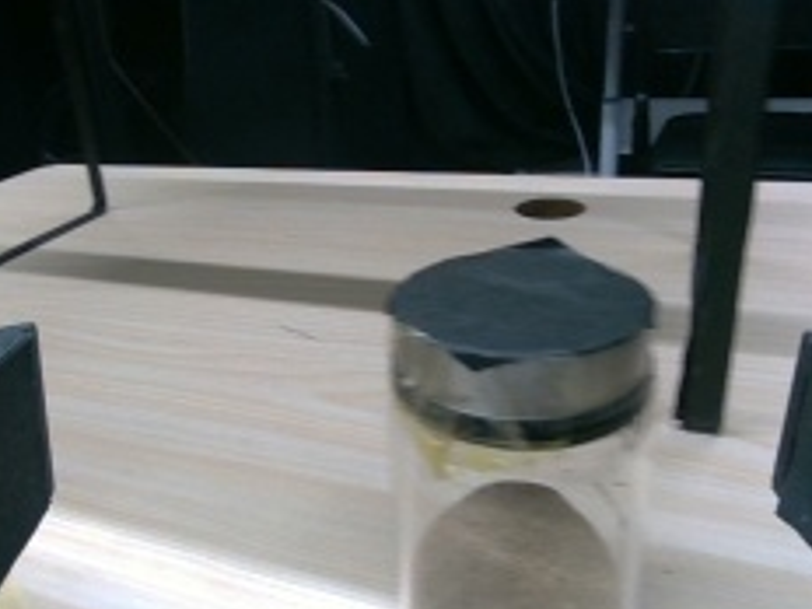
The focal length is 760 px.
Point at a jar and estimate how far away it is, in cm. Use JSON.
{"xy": [523, 362], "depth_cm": 13.8}
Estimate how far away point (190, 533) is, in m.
0.262
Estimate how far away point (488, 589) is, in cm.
16.2
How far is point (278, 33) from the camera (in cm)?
180.7
